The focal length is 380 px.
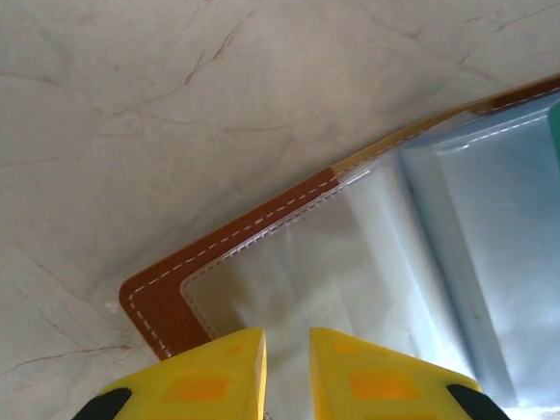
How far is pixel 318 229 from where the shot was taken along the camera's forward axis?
98mm

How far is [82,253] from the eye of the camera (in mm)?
92

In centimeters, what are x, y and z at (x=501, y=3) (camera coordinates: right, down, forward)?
(5.6, -5.2, 9.3)

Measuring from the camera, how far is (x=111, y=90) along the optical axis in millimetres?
83

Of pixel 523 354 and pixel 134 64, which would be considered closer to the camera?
pixel 134 64

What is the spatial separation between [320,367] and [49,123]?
7.6 cm

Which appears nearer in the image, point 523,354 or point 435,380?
point 435,380

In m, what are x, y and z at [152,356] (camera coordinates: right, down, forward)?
(-0.035, 0.040, 0.104)

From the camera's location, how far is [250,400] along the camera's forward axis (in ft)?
0.204

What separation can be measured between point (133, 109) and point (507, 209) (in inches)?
3.72

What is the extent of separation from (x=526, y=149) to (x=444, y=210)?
2.4 cm

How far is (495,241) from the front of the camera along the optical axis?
9.8 cm

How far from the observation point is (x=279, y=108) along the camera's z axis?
9.1 centimetres

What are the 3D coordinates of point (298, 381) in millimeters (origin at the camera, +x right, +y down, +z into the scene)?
(5, 49, 108)

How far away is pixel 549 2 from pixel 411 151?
5.4cm

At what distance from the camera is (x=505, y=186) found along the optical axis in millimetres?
94

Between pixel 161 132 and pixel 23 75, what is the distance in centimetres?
3.0

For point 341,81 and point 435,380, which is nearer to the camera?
point 435,380

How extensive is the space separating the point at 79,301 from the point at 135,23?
0.222 ft

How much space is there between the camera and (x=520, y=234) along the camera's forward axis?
0.097m

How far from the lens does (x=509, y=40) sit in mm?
97
